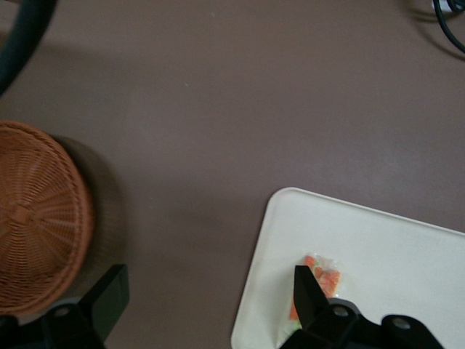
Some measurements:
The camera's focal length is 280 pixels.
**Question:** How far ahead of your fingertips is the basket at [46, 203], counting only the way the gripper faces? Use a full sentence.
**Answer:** The remaining forward travel before the fingers are even with the basket at [46, 203] is 28.3 centimeters.

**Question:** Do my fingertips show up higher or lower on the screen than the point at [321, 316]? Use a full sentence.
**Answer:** In the 2D image, the fingertips appear higher than the point at [321, 316].

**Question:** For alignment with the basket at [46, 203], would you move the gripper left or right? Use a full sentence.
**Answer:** To reach the basket at [46, 203], the hand has to go left.

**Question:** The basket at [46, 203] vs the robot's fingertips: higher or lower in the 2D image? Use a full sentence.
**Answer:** The basket at [46, 203] is higher in the 2D image.

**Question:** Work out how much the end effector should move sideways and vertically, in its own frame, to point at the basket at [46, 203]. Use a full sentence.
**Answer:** To line the gripper up with the basket at [46, 203] in its own frame, it should move 28.7 centimeters left and 3.6 centimeters down.

